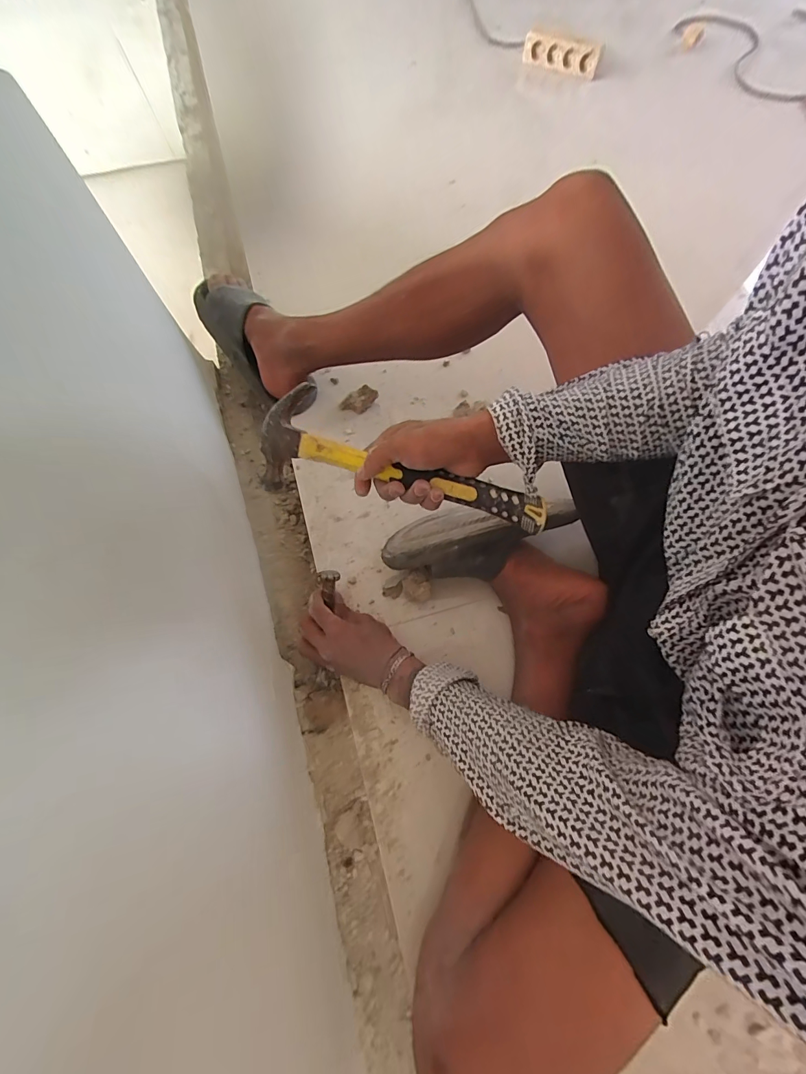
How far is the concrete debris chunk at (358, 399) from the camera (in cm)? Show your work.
Opposite edges: (341, 411), (367, 385)
True size across the line of sight ~ 6.0 cm
Apparent size = sqrt((367 - 341)**2 + (411 - 385)**2) = 37 px
Focal length ~ 410 px
Depth = focal length * true size / apparent size = 410 * 6.0 / 37 = 66.5 cm
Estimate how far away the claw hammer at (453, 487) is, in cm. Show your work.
Opposite edges: (262, 451), (544, 502)
True size across the line of sight ~ 30.9 cm
Apparent size = sqrt((544 - 262)**2 + (502 - 451)**2) = 287 px
Depth = focal length * true size / apparent size = 410 * 30.9 / 287 = 44.1 cm
